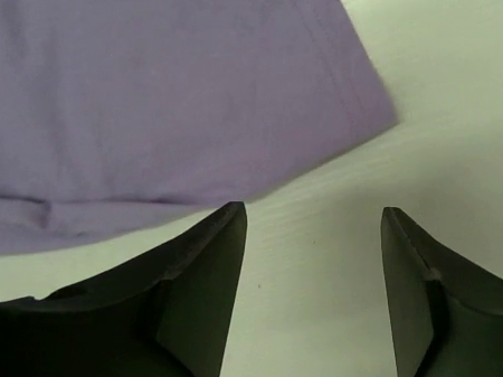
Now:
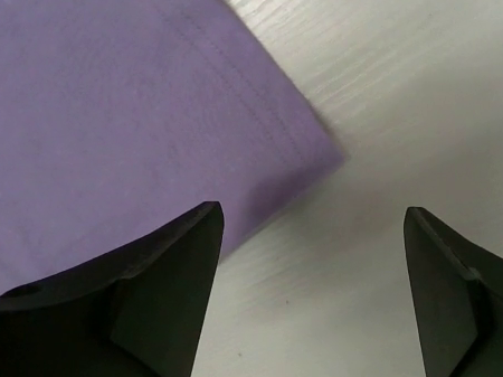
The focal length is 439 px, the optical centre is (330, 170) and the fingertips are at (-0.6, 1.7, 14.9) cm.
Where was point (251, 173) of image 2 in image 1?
[315, 120]
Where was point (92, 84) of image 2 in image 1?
[201, 20]
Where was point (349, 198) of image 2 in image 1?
[392, 157]
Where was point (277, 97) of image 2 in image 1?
[352, 62]
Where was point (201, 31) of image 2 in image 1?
out of view
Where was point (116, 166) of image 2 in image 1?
[201, 93]
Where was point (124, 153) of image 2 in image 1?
[211, 84]
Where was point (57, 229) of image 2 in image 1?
[130, 140]
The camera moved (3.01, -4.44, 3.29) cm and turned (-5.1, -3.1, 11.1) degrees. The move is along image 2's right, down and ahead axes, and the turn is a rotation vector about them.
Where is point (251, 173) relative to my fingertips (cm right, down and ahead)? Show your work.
Match in image 1: (315, 120)
Lens distortion: small
Without the rotation = (315, 120) rotated by (5.1, 3.1, -11.1) degrees = (325, 82)
Disparity in y = 82 - 173 = -91 px
Pixels from centre = 82 - 170 = -88 px
Depth = (focal length * move down - pixels from centre * move ahead) / disparity = (439 * (-4.44) - (-88) * 3.29) / (-91) = (-1949.16 - (-289.52)) / (-91) = -1659.64 / (-91) = 18.2 cm
Right of the camera = (x - centre x) * depth / focal length = (251 - 330) * 18.2 / 439 = -3.3 cm
Down from the camera = (y - centre y) * depth / focal length = (173 - 170) * 18.2 / 439 = 0.1 cm
From the fingertips = (right, down, depth) - fingertips = (-3.3, 0.1, 18.2) - (-0.6, 1.7, 14.9) = (-2.7, -1.6, 3.3) cm
If I closed now, would that point be between the fingertips? no
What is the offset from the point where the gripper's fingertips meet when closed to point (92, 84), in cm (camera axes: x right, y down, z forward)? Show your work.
Match in image 1: (201, 20)
Lens distortion: small
Without the rotation = (201, 20) rotated by (5.1, 3.1, -11.1) degrees = (192, 4)
Disparity in x = 192 - 92 = 100 px
Pixels from centre = 192 - 330 = -138 px
Depth = (focal length * move right - pixels from centre * move ahead) / disparity = (439 * 3.01 - (-138) * 3.29) / 100 = (1321.39 - (-454.02)) / 100 = 1775.41 / 100 = 17.8 cm
Right of the camera = (x - centre x) * depth / focal length = (92 - 330) * 17.8 / 439 = -9.7 cm
Down from the camera = (y - centre y) * depth / focal length = (84 - 170) * 17.8 / 439 = -3.5 cm
From the fingertips = (right, down, depth) - fingertips = (-9.7, -3.5, 17.8) - (-0.6, 1.7, 14.9) = (-9.1, -5.2, 2.9) cm
If I closed now, would that point be between the fingertips? no
